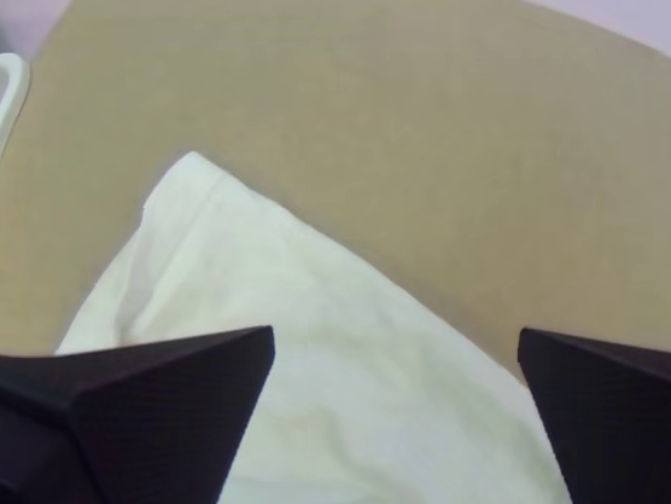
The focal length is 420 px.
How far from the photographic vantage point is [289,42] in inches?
11.15

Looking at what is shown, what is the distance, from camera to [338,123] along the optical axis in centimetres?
26.4

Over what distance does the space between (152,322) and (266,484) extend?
102mm

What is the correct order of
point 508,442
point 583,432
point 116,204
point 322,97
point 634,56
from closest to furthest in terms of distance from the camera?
1. point 583,432
2. point 508,442
3. point 116,204
4. point 322,97
5. point 634,56

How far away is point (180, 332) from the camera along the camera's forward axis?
0.668ft

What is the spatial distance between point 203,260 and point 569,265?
0.225 meters

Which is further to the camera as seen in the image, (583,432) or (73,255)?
(73,255)

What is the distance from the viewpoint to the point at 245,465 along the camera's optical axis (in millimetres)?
198

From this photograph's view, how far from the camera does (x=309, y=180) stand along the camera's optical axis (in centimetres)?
25.1

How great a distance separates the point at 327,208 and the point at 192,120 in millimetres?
112

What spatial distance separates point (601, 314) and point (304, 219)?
0.203m

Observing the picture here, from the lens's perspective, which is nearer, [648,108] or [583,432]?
[583,432]

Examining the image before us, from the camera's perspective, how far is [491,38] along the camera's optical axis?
0.300 meters

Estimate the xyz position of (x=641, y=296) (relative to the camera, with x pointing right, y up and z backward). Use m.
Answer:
(0.217, -0.035, -0.239)

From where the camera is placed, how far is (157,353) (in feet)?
0.236

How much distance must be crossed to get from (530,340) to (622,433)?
0.132 feet

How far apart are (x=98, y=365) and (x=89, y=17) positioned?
0.376 metres

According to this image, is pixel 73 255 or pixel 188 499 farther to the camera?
pixel 73 255

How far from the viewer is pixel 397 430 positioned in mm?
208

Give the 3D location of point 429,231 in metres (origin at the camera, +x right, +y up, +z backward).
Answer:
(0.056, 0.012, -0.245)

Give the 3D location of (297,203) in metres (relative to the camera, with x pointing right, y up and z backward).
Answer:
(-0.023, 0.028, -0.245)

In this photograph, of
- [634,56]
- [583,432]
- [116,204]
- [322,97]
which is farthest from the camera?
[634,56]

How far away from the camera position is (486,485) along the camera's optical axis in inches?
7.85
